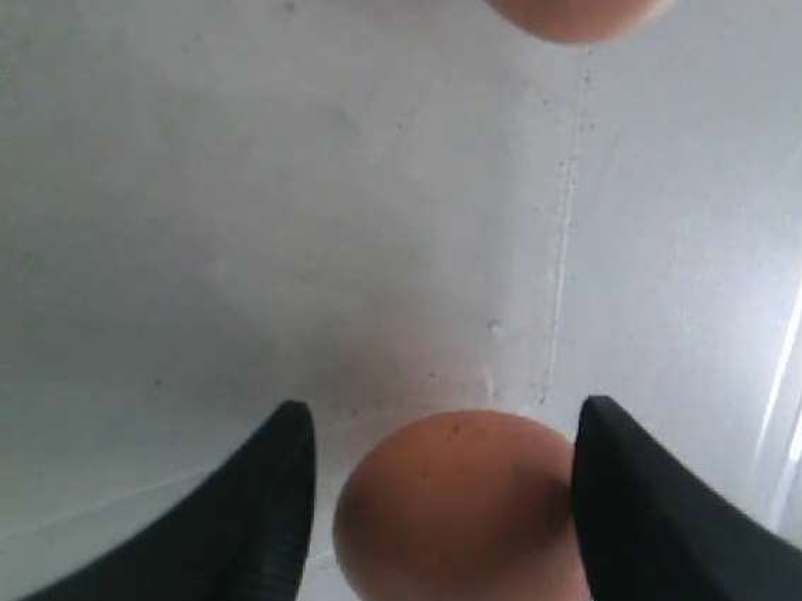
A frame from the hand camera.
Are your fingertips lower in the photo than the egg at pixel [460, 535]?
no
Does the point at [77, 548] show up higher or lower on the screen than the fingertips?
lower
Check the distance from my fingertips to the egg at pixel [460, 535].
0.016 m
